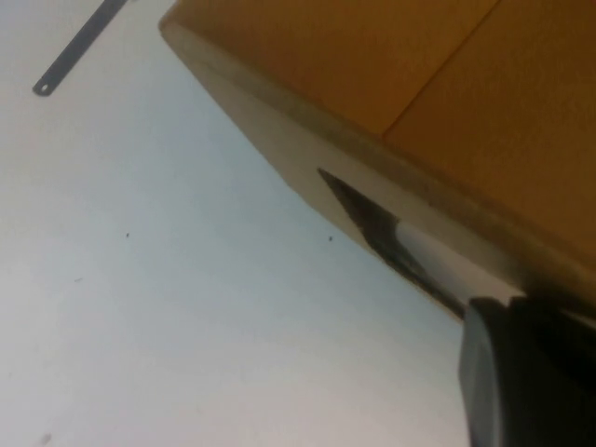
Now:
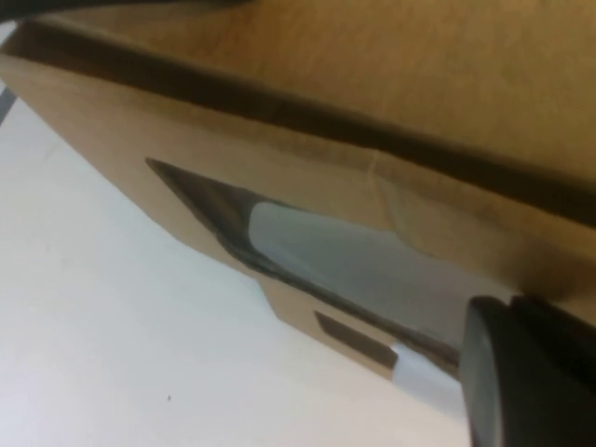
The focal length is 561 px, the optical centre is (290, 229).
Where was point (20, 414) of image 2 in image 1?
[164, 239]
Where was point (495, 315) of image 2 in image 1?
on the gripper
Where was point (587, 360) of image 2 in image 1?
on the gripper
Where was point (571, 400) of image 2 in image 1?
on the gripper
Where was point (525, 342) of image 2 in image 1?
on the gripper
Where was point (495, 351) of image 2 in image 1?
on the gripper
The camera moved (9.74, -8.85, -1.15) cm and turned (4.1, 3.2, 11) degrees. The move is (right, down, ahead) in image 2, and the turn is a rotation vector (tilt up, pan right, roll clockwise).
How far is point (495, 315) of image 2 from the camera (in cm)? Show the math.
Match in image 1: it moves with the camera, so can't triangulate
Depth ≈ 10.2 cm
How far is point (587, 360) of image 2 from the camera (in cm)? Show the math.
Match in image 1: it moves with the camera, so can't triangulate
Depth ≈ 8.8 cm
